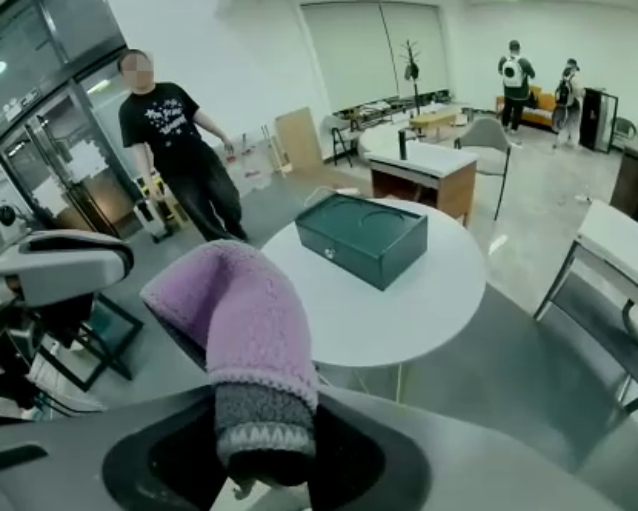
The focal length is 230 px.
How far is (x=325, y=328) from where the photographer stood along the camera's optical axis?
1.230 feet

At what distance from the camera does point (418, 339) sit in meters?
0.324

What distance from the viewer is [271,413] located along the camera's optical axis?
0.058 m

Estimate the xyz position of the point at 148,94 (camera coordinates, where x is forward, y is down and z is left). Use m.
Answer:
(0.966, -0.961, 0.923)

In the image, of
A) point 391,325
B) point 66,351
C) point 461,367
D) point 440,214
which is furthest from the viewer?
point 66,351

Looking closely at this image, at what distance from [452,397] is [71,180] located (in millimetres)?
4688

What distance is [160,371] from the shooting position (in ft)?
3.443

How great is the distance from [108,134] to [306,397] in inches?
159.98

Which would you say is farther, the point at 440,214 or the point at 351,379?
the point at 351,379

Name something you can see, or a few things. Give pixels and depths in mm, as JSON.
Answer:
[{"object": "cloth", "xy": [235, 320], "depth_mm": 83}]

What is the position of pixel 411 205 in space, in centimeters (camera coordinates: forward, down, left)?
(61.2, -13.1, -24.5)

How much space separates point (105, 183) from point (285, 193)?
281.4 centimetres

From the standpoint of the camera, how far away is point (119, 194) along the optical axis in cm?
271.2

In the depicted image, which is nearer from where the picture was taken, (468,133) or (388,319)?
(388,319)

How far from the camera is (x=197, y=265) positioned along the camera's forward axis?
0.103 metres

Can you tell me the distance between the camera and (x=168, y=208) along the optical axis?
8.484ft

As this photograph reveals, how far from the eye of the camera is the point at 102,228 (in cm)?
272.0

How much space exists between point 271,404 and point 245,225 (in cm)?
229.9
